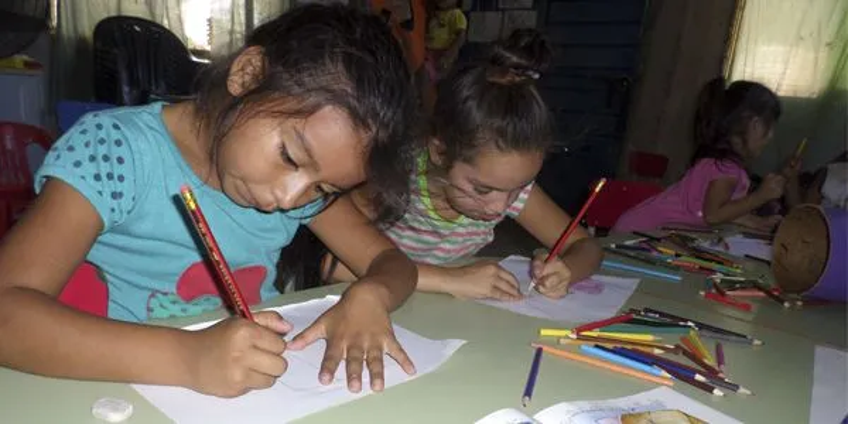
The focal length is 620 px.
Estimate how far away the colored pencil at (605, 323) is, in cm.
81.2
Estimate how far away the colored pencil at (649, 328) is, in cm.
81.5
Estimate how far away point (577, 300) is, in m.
0.945
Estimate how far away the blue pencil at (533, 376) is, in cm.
62.8
